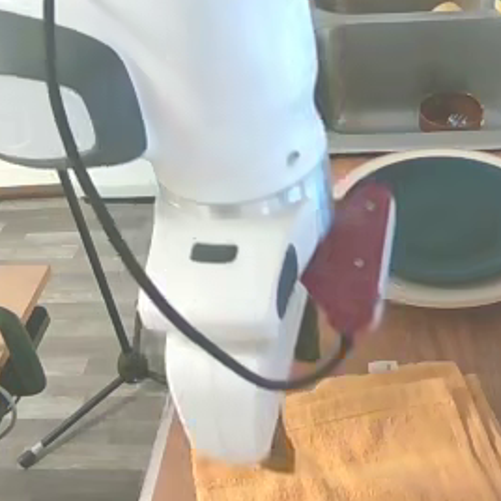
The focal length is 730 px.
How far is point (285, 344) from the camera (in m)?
0.403
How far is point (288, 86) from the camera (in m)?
0.317
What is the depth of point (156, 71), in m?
0.306
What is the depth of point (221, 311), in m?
0.320
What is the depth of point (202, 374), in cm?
33.5
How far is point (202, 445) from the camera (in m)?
0.359
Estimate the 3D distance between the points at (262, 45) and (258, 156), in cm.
5.5
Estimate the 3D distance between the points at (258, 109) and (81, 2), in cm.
8.6
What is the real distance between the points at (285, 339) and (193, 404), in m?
0.074
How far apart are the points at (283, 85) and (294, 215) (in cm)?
6.6
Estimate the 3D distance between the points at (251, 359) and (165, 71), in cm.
13.4
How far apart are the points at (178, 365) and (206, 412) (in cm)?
2.8
